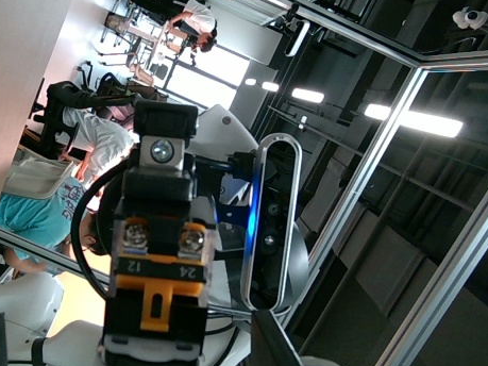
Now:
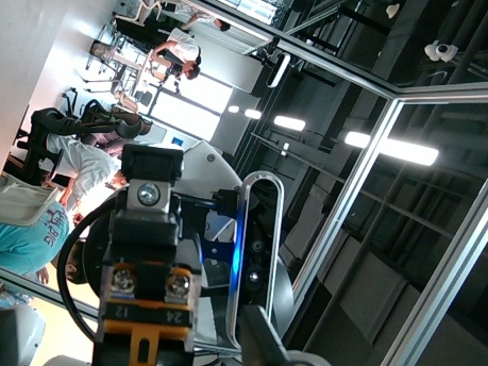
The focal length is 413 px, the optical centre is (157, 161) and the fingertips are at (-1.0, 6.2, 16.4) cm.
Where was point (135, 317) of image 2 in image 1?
[148, 272]
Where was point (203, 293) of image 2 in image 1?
[217, 255]
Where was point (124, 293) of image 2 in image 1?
[137, 248]
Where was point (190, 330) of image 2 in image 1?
[204, 285]
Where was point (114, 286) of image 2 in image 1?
[126, 241]
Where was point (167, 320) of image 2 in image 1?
[181, 276]
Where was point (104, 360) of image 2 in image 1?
[117, 314]
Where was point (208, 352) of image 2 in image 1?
[222, 315]
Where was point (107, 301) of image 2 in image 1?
[119, 256]
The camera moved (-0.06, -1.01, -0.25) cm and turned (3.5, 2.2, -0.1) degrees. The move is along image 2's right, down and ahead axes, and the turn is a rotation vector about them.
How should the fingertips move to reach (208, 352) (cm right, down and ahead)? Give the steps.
Same point in image 1: (222, 315)
Lens distortion: small, but the shift is too small to rely on once the turn is undone
Depth ≈ 32.7 cm
Right of the camera = (x − centre x) × depth / focal length = (208 − 157) × 32.7 / 413 = 4.0 cm
Down from the camera = (y − centre y) × depth / focal length = (352 − 161) × 32.7 / 413 = 15.1 cm
From the fingertips = (right, down, depth) − fingertips = (4.0, 15.1, 32.7) − (-1.0, 6.2, 16.4) = (5.0, 8.9, 16.3) cm
Between the fingers? no
